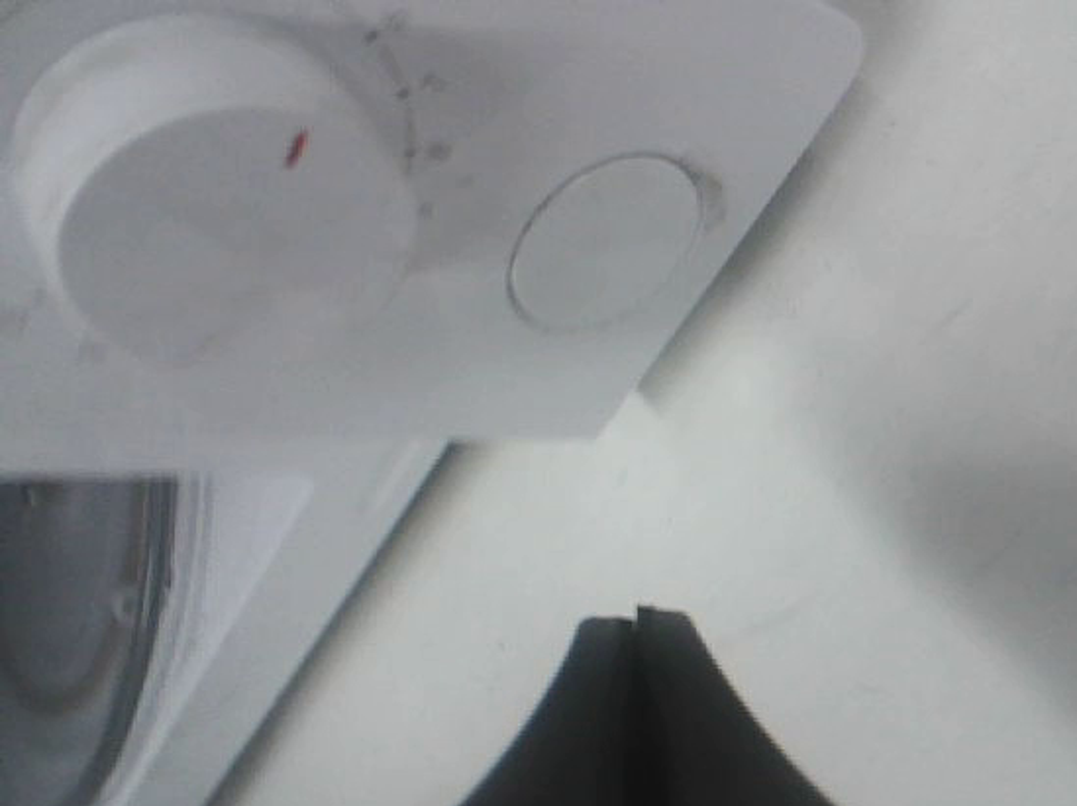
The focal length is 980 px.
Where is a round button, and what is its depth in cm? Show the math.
Location: (603, 244)
Opposite edges: (524, 314), (684, 172)
Span in pixels = sqrt((684 - 524)^2 + (314 - 172)^2) = 214 px
Real span ≈ 3.3 cm
Depth = focal length * real span / span in pixels = 980 * 3.3 / 214 = 15.1 cm
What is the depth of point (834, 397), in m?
0.179
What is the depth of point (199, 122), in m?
0.089
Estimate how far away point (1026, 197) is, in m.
0.155
